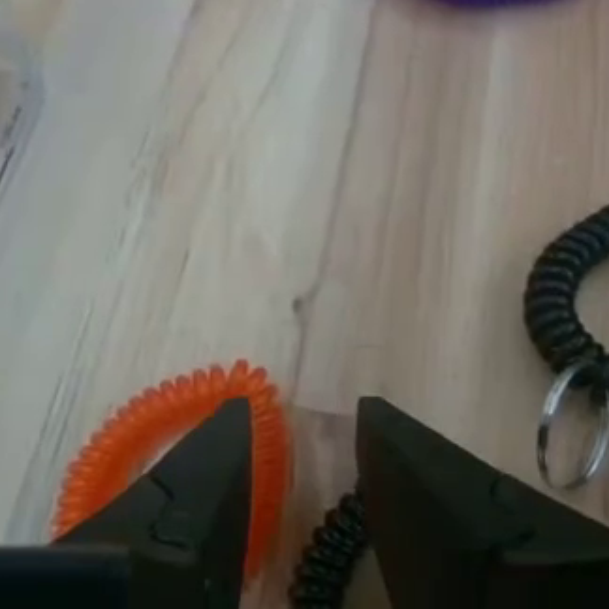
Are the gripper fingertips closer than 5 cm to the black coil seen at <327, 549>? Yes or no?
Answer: Yes
